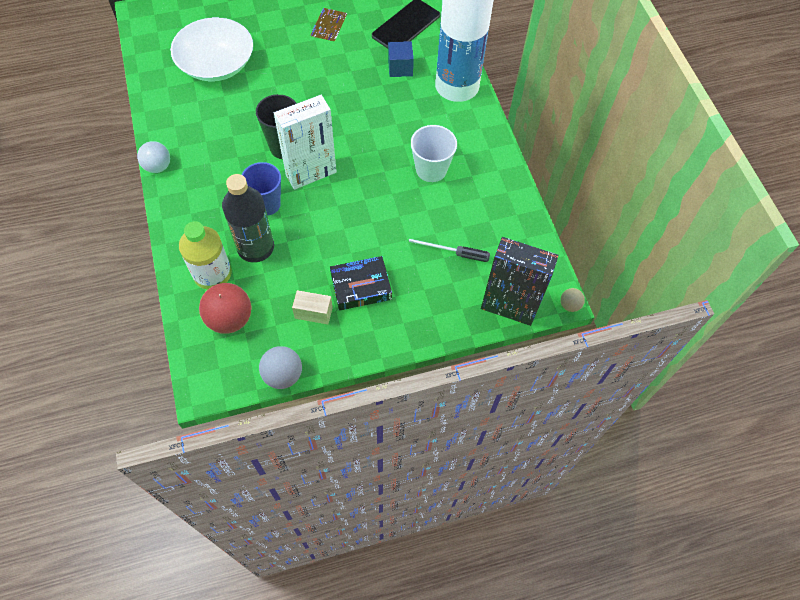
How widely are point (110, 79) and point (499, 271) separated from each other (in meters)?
1.800

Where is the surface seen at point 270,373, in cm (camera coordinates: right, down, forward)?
(-19.8, 11.2, 112.3)

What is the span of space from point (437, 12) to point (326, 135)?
18.83 inches

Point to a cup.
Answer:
(264,183)

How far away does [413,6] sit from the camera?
155.7 centimetres

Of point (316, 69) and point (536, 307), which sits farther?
point (316, 69)

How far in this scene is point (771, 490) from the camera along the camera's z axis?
1.823m

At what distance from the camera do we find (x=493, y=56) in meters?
2.464

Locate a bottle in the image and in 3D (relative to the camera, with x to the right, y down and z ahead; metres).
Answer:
[247,220], at (-0.241, -0.126, 1.162)

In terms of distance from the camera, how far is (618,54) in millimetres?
1556

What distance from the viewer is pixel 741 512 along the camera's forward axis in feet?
5.896

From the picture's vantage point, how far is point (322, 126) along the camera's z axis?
4.066 feet

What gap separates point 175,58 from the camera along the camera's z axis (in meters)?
1.433

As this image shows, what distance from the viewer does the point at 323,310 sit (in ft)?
3.909

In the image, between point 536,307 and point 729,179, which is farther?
point 729,179

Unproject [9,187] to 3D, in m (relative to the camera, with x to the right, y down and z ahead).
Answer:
(-1.160, -0.334, 2.186)

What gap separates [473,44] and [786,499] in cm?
134.9

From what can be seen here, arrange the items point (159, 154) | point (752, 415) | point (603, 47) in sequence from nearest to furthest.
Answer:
1. point (159, 154)
2. point (603, 47)
3. point (752, 415)

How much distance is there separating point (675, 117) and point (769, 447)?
95.7 cm
